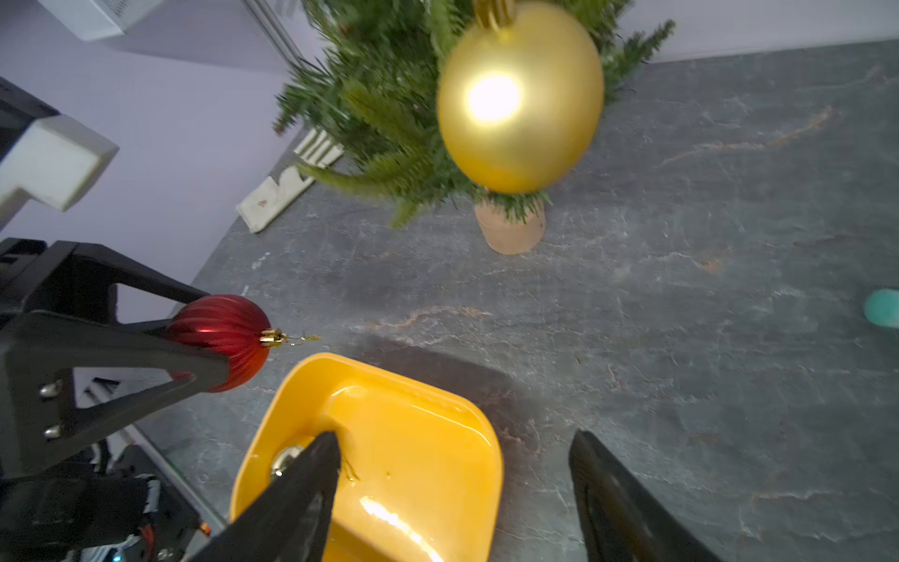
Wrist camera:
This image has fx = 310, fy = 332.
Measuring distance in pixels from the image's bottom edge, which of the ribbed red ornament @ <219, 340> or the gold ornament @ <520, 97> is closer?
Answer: the ribbed red ornament
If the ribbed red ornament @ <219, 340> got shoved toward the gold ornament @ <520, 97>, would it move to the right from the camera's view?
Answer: yes
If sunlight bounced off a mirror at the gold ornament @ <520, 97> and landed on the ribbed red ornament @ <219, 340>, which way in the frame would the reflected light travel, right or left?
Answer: left
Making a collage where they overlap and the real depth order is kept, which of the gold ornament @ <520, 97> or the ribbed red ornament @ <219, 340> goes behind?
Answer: the ribbed red ornament
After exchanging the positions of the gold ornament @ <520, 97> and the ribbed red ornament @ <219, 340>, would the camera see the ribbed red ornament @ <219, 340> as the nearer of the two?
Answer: yes
